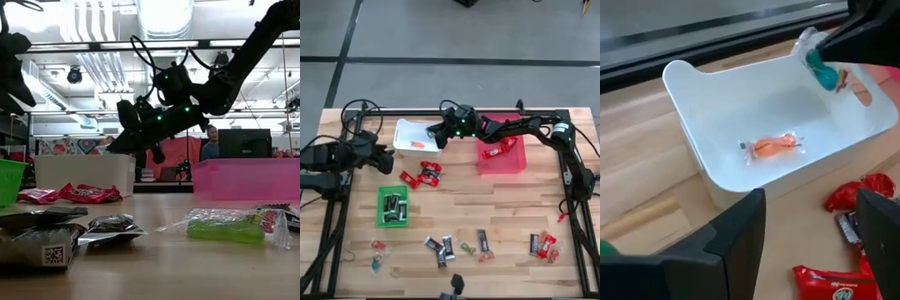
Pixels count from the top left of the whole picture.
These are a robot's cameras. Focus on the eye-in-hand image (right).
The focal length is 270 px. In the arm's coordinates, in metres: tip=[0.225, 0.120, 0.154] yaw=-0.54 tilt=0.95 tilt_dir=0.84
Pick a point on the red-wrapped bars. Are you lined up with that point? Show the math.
Red-wrapped bars: at (846, 195)
Where the gripper would land if it went straight down: (754, 268)
Error right in the picture: about 0.084 m
Error up in the picture: about 0.068 m
Picture right, in the arm's axes = (cos(yaw), sin(yaw)) = (cos(-0.54), sin(-0.54)) = (0.858, -0.514)
Picture up, in the arm's axes = (-sin(yaw), cos(yaw)) = (0.514, 0.858)
Move = error right * picture right + error up * picture up = 0.084 * (0.858, -0.514) + 0.068 * (0.514, 0.858) = (0.107, 0.015) m
New position = tip + move = (0.225, 0.120) + (0.107, 0.015) = (0.332, 0.135) m
Length of the move = sqrt(0.107^2 + 0.015^2) = 0.108 m
Lined up (within 0.02 m)? 0.108 >= 0.02, so no
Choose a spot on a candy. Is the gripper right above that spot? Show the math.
Candy: at (825, 74)
Where the gripper would land if it went straight down: (754, 268)
Error right in the picture: about 0.046 m
Error up in the picture: about 0.166 m
Picture right, in the arm's axes = (cos(yaw), sin(yaw)) = (cos(-0.54), sin(-0.54)) = (0.858, -0.514)
Picture up, in the arm's axes = (-sin(yaw), cos(yaw)) = (0.514, 0.858)
Move = error right * picture right + error up * picture up = 0.046 * (0.858, -0.514) + 0.166 * (0.514, 0.858) = (0.125, 0.119) m
New position = tip + move = (0.225, 0.120) + (0.125, 0.119) = (0.350, 0.239) m
Length of the move = sqrt(0.125^2 + 0.119^2) = 0.173 m
Lined up (within 0.02 m)? 0.173 >= 0.02, so no
